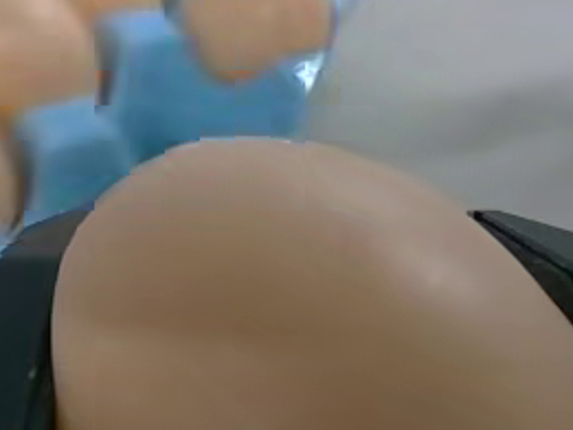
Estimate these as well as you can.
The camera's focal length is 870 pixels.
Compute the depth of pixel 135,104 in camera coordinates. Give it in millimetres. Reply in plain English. About 214 millimeters from the camera.
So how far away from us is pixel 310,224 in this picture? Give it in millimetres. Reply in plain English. Pixel 310,224 sits about 67 millimeters away.
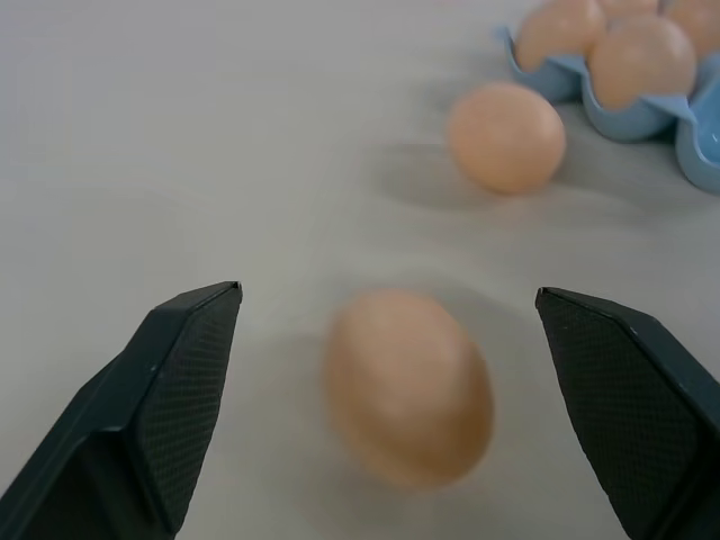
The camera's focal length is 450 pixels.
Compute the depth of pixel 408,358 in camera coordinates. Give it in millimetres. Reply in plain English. About 100 millimeters from the camera.
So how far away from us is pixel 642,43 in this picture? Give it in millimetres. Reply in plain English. Pixel 642,43 sits about 175 millimeters away.
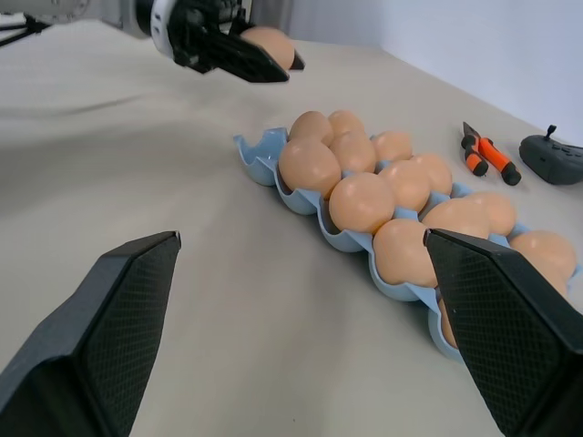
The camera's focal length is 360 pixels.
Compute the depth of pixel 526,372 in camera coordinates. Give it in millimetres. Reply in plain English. About 63 millimeters from the camera.
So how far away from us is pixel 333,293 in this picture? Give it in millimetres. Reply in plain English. Pixel 333,293 sits about 223 millimeters away.
